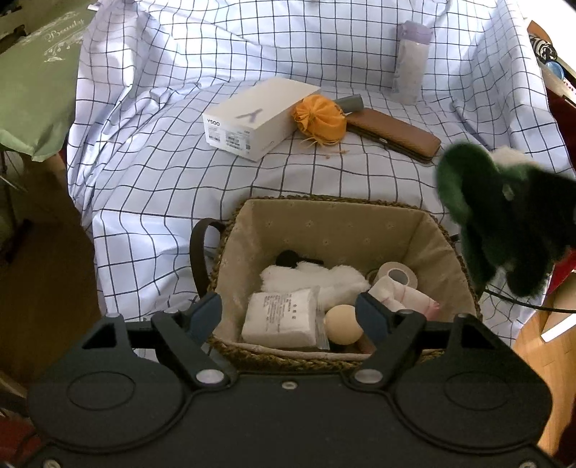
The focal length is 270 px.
Input: Give a pixel on a plush toy, and its distance along the optical axis in cm.
Output: column 475, row 194, 11 cm
Input: How far does the camera sit from the brown case? Roughly is fine.
Output: Around 35 cm
Input: Out of the surface at column 192, row 221 and the surface at column 387, row 322, which one is the farther away?
Output: The surface at column 192, row 221
Input: which of the surface at column 113, row 322 and the surface at column 202, row 103 does the camera see from farther away
Output: The surface at column 202, row 103
Input: Say the depth of the white box. Roughly is fine.
Output: Around 31 cm
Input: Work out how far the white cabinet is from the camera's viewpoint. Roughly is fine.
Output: I can't see the white cabinet here.
